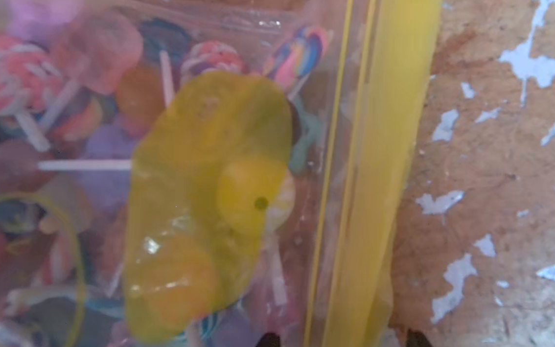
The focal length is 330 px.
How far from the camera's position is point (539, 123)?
0.08m

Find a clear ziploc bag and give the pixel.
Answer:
[76,47]

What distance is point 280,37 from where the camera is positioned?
10.8cm

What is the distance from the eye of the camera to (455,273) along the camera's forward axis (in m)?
0.09

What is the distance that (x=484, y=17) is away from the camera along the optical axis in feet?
0.29

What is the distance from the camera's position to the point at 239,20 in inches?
4.43

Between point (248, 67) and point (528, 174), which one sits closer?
point (528, 174)

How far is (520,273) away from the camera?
0.288 feet

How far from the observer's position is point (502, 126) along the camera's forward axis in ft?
0.29

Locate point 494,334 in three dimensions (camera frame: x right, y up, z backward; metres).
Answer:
(0.066, -0.046, -0.091)

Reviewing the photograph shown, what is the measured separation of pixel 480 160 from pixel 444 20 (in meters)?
0.04

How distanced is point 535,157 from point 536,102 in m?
0.02

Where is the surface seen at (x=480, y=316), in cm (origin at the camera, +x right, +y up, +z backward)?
(6.2, -4.1, -9.2)

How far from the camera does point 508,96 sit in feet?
0.28

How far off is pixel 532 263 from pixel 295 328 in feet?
0.24
